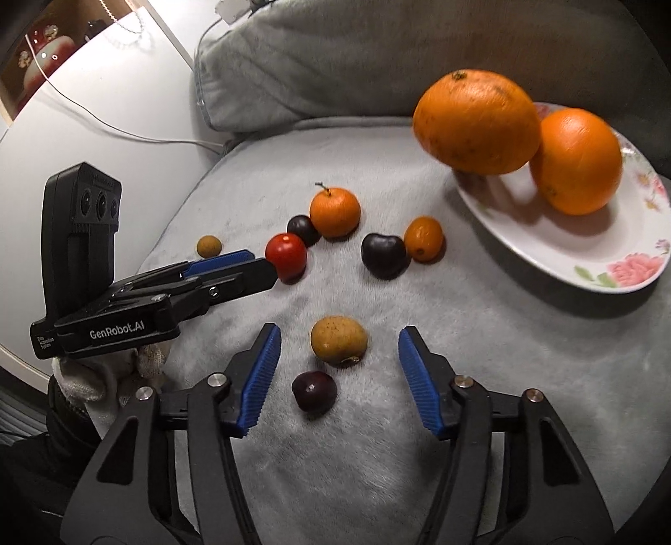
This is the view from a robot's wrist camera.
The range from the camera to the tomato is 171 mm.
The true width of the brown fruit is 31 mm.
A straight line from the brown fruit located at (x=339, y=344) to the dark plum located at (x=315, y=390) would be 26 mm long.
